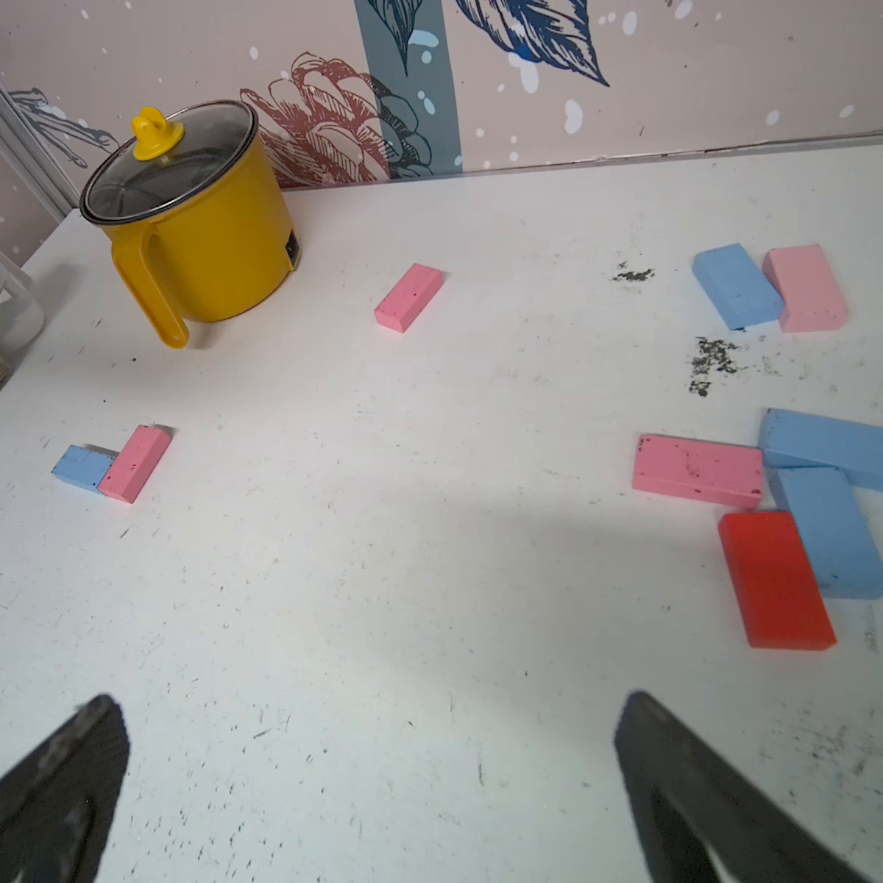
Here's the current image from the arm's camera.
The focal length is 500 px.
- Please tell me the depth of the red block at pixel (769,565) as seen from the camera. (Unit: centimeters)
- roughly 24.4 centimeters
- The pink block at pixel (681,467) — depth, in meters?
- roughly 0.280 meters
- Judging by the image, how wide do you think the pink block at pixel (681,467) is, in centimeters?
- roughly 3.2 centimeters
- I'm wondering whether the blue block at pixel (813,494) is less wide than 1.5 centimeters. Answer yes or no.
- no
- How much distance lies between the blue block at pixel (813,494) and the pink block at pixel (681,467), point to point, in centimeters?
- roughly 5.9 centimeters
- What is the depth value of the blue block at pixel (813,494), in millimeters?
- roughly 255 millimeters
